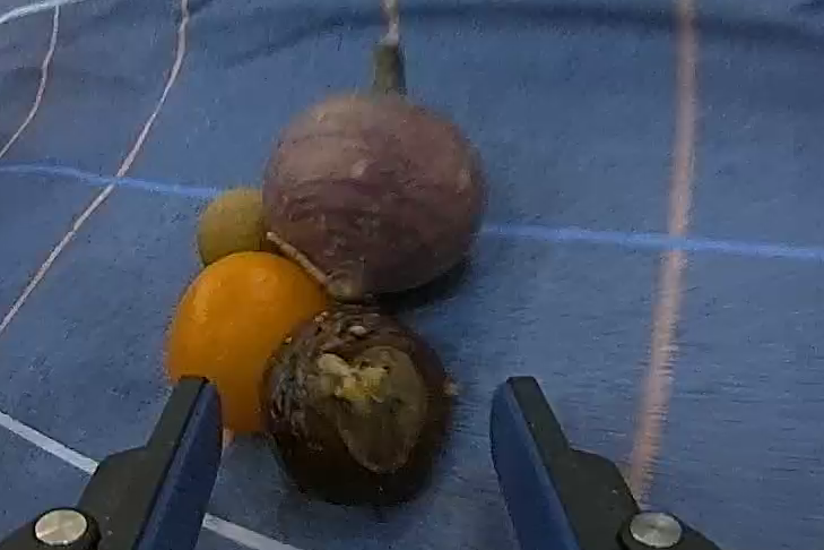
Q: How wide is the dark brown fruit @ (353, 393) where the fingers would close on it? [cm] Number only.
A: 3.6
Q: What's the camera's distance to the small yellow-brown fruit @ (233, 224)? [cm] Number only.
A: 17.1
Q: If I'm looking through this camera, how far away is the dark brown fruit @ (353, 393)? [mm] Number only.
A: 118
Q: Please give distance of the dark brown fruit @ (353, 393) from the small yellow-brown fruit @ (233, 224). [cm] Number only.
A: 6.7
